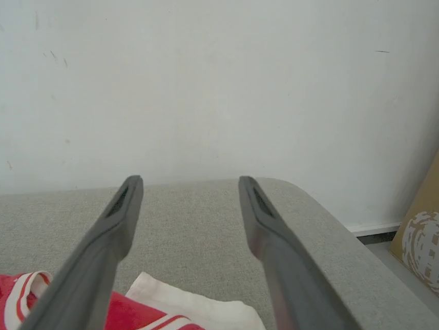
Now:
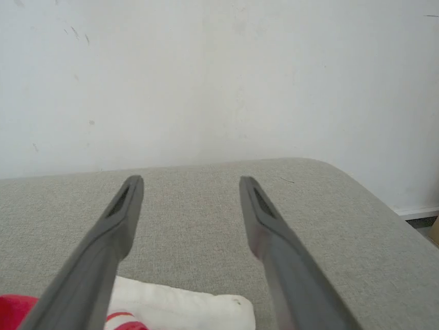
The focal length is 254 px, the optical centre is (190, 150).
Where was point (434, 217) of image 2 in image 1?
[393, 232]
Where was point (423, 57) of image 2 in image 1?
[376, 87]
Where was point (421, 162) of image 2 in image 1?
[379, 181]
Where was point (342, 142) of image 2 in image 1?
[307, 163]
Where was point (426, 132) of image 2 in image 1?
[382, 153]
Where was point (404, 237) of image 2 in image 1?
[352, 253]
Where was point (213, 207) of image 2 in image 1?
[180, 226]
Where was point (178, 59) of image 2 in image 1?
[153, 84]
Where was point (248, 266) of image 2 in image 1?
[208, 282]
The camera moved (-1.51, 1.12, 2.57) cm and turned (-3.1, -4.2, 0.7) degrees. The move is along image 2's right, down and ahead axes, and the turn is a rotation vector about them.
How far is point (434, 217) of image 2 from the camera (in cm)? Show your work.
Same point in image 1: (393, 232)
Lens distortion: too large to triangulate
Depth by eye ≈ 69.2 cm
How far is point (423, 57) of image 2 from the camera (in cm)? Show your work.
Same point in image 1: (376, 87)
Lens distortion: too large to triangulate
Depth by eye ≈ 48.7 cm
